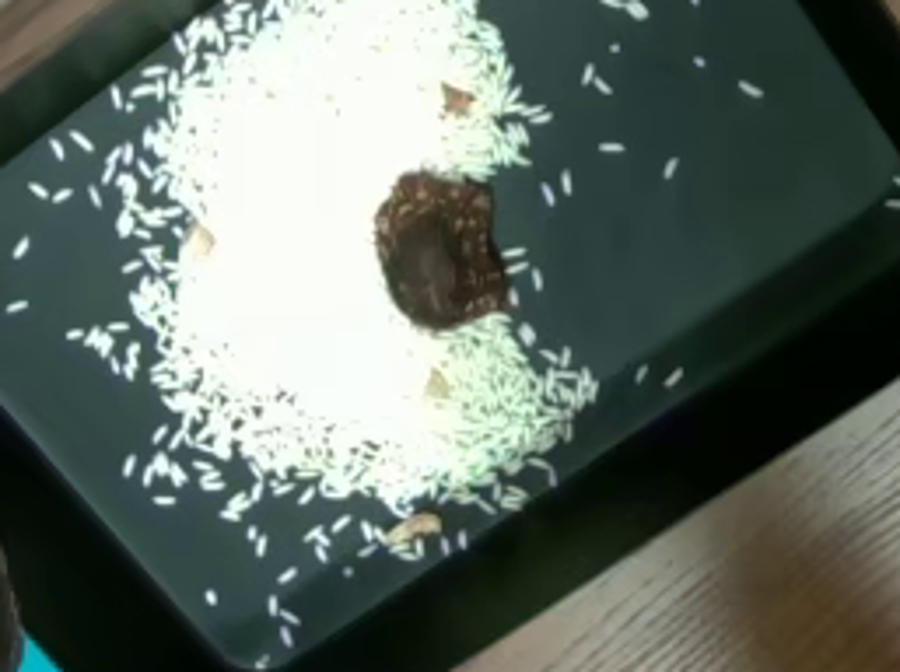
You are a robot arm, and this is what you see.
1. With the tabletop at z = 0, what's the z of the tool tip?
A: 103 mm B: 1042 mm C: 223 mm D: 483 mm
C
